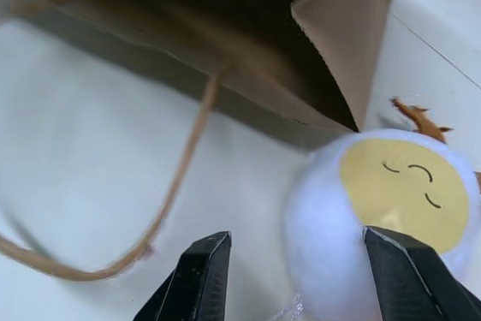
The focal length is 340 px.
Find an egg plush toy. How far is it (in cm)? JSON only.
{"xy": [396, 180], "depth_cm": 12.3}
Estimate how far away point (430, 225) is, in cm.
11.5
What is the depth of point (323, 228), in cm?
11.4
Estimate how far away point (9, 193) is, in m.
0.14
